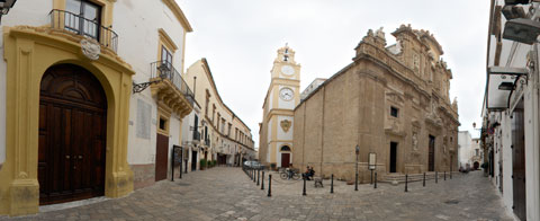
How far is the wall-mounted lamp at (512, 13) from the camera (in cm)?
377.8
